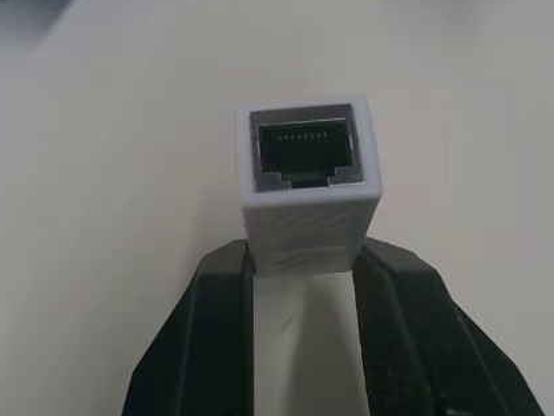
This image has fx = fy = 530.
- what is distance of the spot at column 332, row 141 to the camera
- 0.080 m.
- Please report the distance between the lens and the white coupler @ column 306, row 173.
- 0.079 m.
- Is the spot at column 371, row 202 less than 0.04 m away from where the picture was taken?
- No.
